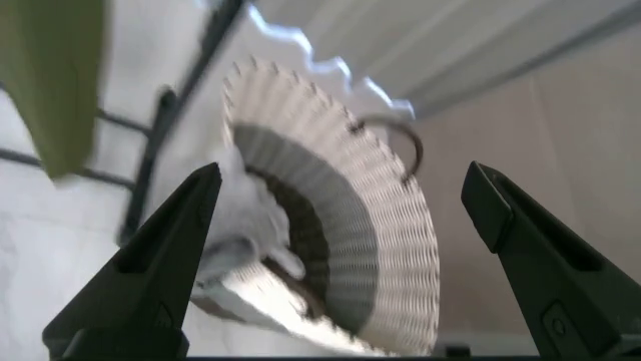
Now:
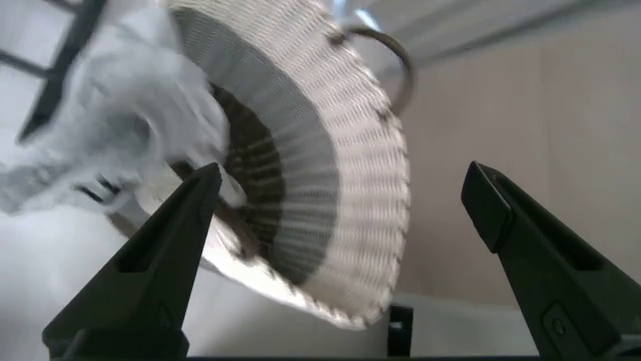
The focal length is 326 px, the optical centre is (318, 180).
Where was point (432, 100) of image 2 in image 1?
[448, 143]
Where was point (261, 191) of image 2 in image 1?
[308, 250]
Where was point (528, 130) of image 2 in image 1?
[544, 159]
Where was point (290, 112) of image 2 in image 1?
[325, 183]
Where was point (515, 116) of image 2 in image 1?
[529, 148]
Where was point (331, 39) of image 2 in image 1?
[350, 128]
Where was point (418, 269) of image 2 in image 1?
[465, 305]
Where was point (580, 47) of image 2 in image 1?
[575, 78]
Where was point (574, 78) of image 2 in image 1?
[576, 106]
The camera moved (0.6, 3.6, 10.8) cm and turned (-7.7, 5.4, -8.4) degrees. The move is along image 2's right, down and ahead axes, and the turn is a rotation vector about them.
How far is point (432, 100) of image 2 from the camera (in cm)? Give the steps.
In image 1: (448, 143)
Lens distortion: small
With the camera's turn undone = (448, 143) rotated by (7.7, -5.4, 8.4) degrees = (423, 117)
Disparity in y = 117 - 100 = 17 px
Pixels from centre = 117 - 180 = -63 px
Depth = (focal length * move down - pixels from centre * move ahead) / disparity = (326 * 3.6 - (-63) * 10.8) / 17 = (1173.6 - (-680.4)) / 17 = 1854 / 17 = 109.1 cm
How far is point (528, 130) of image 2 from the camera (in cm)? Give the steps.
In image 1: (544, 159)
Lens distortion: small
With the camera's turn undone = (544, 159) rotated by (7.7, -5.4, 8.4) degrees = (507, 147)
Disparity in x = 507 - 528 = -21 px
Pixels from centre = 507 - 318 = 189 px
Depth = (focal length * move right - pixels from centre * move ahead) / disparity = (326 * 0.6 - 189 * 10.8) / (-21) = (195.6 - 2041.2) / (-21) = -1845.6 / (-21) = 87.9 cm
